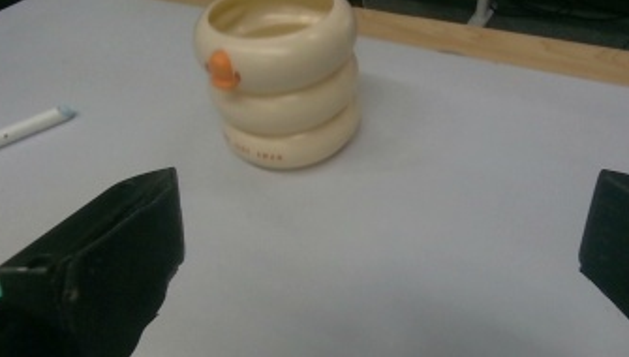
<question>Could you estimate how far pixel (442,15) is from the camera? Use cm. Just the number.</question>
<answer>165.7</answer>
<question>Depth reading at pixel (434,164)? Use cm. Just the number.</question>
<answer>27.9</answer>
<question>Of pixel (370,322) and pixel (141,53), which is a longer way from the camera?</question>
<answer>pixel (141,53)</answer>
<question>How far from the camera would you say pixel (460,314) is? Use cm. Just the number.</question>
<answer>20.8</answer>
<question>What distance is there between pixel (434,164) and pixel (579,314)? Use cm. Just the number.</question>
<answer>12.2</answer>
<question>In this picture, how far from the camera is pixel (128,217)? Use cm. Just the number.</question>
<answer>6.9</answer>
